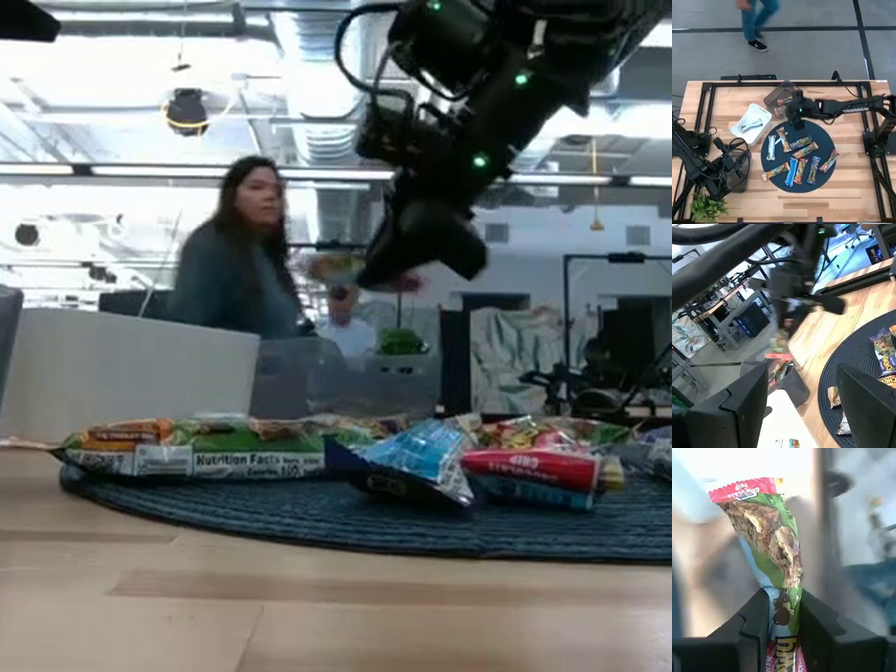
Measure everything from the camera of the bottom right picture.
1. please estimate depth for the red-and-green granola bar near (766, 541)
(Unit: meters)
It's roughly 0.092 meters from the lens.
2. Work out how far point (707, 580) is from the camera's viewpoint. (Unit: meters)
Approximately 0.217 meters.
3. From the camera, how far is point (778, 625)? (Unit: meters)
Somewhere near 0.089 meters.
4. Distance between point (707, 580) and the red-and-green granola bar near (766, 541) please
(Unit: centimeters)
Straight line: 15.1 centimeters.
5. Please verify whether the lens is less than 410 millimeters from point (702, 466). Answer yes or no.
yes
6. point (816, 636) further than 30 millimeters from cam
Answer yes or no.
yes
